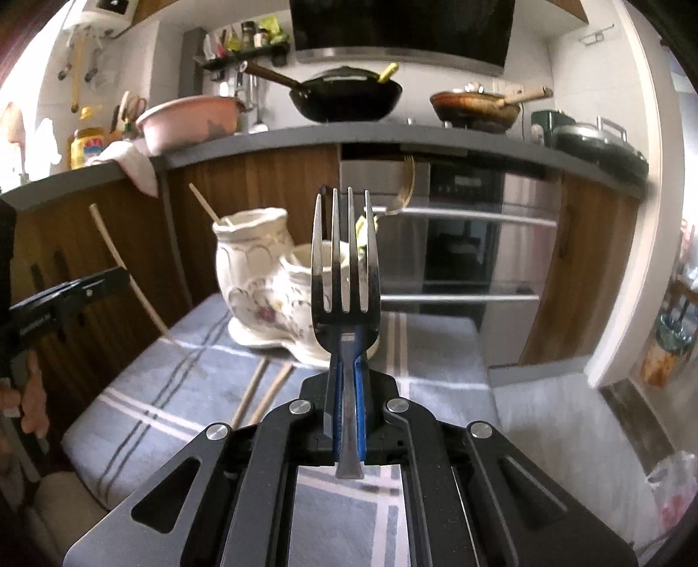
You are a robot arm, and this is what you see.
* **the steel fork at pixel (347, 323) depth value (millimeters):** 106
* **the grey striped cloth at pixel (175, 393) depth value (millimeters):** 231
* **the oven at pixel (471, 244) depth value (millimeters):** 610
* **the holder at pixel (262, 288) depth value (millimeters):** 251
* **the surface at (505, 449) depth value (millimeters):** 55
